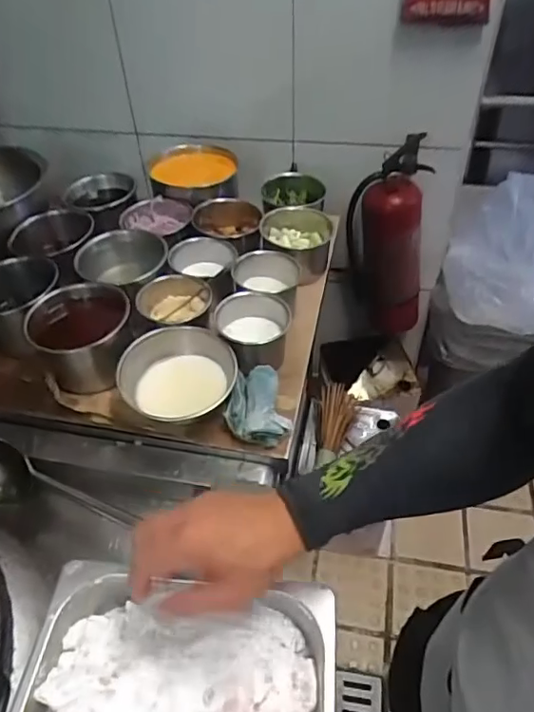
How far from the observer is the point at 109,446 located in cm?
79.0

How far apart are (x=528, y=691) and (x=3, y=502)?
68.3 centimetres

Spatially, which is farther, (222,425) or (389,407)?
(389,407)

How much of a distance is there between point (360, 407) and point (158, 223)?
2.172ft

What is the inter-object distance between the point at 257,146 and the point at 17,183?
52.6 cm

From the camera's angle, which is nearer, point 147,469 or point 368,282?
point 147,469

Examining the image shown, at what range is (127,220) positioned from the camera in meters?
1.003

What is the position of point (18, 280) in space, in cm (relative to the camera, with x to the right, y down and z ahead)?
(-42.4, -12.9, 90.5)

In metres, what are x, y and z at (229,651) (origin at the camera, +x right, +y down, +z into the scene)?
(-0.033, 0.262, 0.469)

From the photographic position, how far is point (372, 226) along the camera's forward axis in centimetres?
118.9

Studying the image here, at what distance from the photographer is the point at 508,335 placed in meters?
1.261

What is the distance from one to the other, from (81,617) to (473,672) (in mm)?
353

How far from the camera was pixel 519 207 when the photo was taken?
1145 mm

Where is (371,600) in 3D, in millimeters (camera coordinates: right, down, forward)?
(267, 629, 1363)

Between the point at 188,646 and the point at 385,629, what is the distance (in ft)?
3.291

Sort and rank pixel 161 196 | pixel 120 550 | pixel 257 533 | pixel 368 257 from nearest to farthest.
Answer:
pixel 257 533 → pixel 120 550 → pixel 161 196 → pixel 368 257

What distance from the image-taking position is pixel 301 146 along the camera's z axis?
119.1cm

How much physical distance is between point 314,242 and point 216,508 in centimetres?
68.8

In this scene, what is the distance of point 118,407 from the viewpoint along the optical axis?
2.622 ft

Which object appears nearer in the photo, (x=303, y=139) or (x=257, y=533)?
(x=257, y=533)

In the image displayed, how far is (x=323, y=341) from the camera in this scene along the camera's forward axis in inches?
59.03

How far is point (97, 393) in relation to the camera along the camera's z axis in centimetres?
82.0

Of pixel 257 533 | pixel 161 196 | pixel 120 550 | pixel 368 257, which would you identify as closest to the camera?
pixel 257 533
